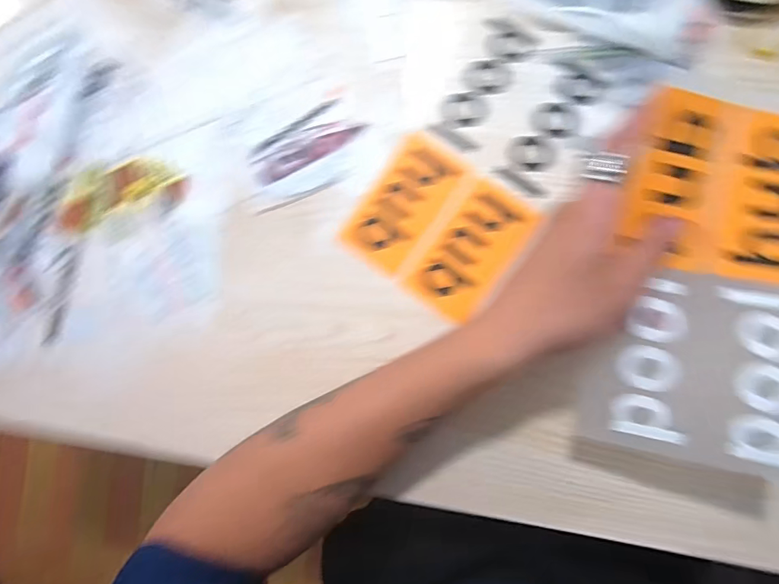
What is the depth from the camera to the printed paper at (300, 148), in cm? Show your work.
Edge pixels: (247, 171), (368, 123)
Physical size across the line of sight ≈ 9.8 cm
Size in the image = √((368 − 247)² + (171 − 123)²) = 130 px
Focal length ≈ 440 px
Depth = focal length × physical size ÷ size in the image = 440 × 9.8 ÷ 130 = 33.2 cm
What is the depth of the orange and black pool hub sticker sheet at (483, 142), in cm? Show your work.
Edge pixels: (531, 17), (429, 307)
Physical size across the line of sight ≈ 21.9 cm
Size in the image = √((531 − 429)² + (307 − 17)²) = 307 px
Depth = focal length × physical size ÷ size in the image = 440 × 21.9 ÷ 307 = 31.4 cm
